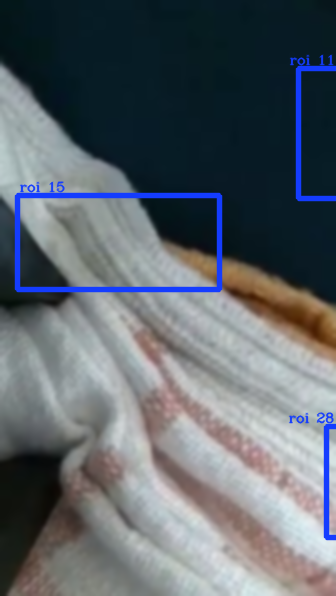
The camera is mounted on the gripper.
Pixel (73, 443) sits 3.9 in from the camera.
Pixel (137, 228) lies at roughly 4.3 in from the camera.
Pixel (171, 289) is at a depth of 4.2 in.
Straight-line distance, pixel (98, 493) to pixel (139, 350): 1.0 in.
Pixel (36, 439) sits 3.9 in from the camera.
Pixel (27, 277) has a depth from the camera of 3.3 in.
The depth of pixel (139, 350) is 3.9 in.
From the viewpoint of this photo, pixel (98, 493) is 3.6 in away.
